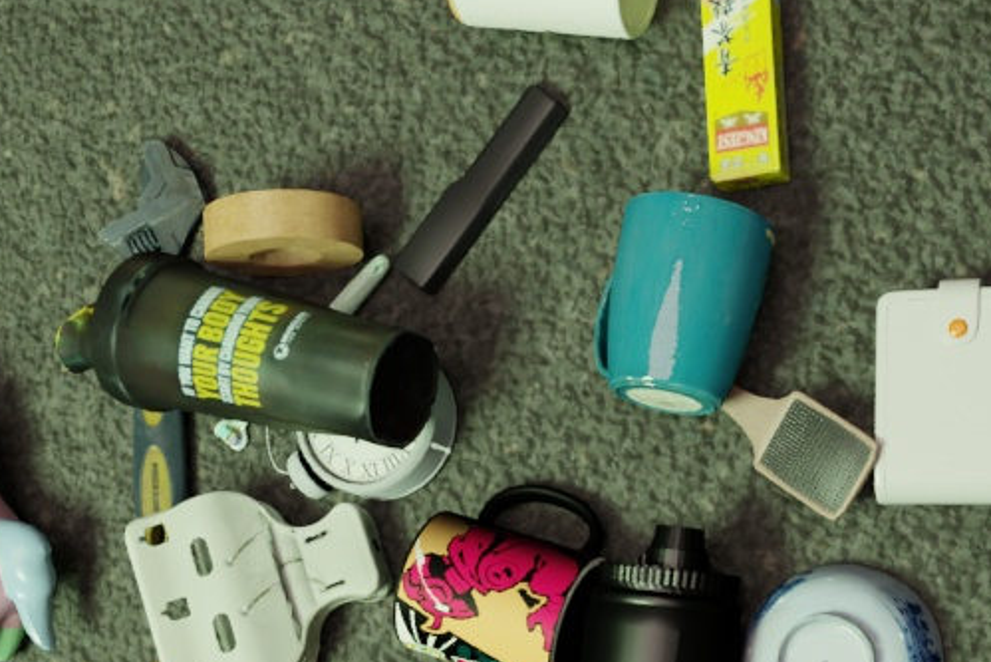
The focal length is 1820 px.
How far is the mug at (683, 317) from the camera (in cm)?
100.4
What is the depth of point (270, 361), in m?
1.006
